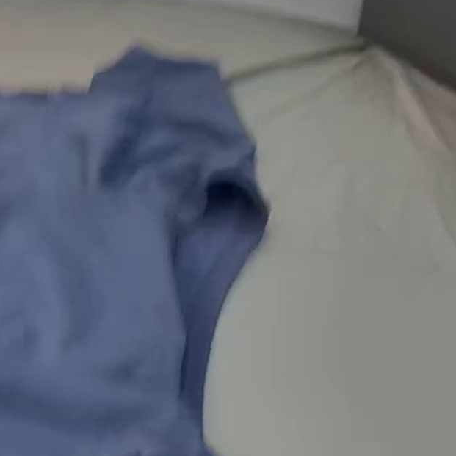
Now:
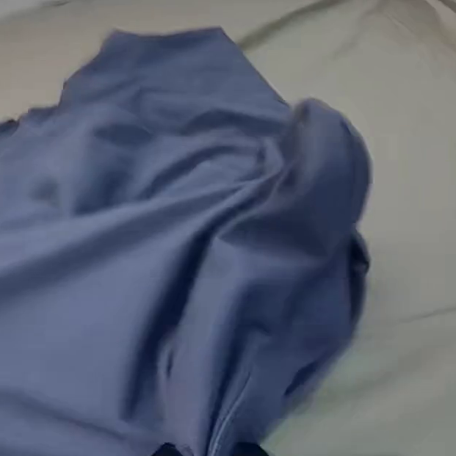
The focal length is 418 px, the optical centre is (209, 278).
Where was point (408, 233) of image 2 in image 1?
[301, 211]
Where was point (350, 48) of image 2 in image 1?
[311, 99]
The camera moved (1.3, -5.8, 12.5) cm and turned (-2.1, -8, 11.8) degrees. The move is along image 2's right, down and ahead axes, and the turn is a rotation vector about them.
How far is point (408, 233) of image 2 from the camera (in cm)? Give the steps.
Match in image 1: (301, 211)
Lens distortion: too large to triangulate
Depth ≈ 16.0 cm
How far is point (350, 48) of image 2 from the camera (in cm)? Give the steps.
Match in image 1: (311, 99)
Lens distortion: too large to triangulate
Depth ≈ 35.4 cm
